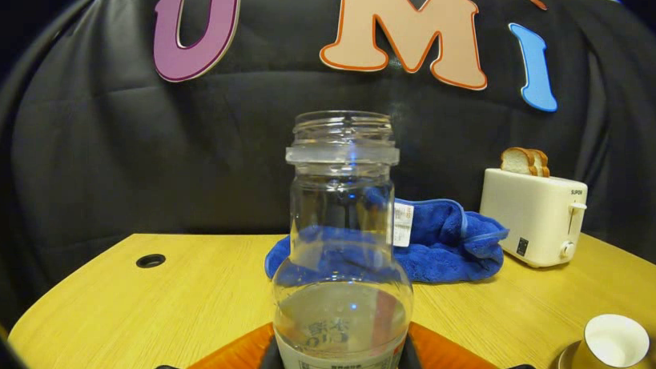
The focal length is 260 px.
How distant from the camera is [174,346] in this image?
15.5 cm

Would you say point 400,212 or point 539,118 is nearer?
point 400,212

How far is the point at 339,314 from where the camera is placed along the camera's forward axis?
0.072m

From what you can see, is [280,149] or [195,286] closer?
[195,286]

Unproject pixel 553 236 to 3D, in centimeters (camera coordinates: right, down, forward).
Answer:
(32.8, 7.3, 25.8)

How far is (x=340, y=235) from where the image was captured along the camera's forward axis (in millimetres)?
78

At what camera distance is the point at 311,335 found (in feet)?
0.233

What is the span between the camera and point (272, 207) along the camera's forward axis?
44.8 centimetres

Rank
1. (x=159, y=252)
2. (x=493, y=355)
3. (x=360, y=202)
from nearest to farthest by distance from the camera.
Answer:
(x=360, y=202) < (x=493, y=355) < (x=159, y=252)

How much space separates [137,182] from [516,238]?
68.1cm

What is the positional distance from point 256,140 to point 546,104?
0.659 meters

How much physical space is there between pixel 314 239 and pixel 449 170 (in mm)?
435

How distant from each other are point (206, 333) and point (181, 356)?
1.62 inches

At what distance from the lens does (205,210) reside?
43.4 cm

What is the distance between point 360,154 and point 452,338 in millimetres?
211

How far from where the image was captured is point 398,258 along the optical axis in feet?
0.944

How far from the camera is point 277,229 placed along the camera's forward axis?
461 millimetres

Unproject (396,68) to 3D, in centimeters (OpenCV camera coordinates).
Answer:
(11.3, -23.3, 39.4)

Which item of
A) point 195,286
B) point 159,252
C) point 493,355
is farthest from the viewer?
point 159,252

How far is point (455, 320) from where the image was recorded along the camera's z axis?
193mm

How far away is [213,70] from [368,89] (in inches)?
10.48

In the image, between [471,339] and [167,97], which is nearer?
[471,339]

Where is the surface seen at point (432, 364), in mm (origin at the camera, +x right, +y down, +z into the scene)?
(40, 79, 70)
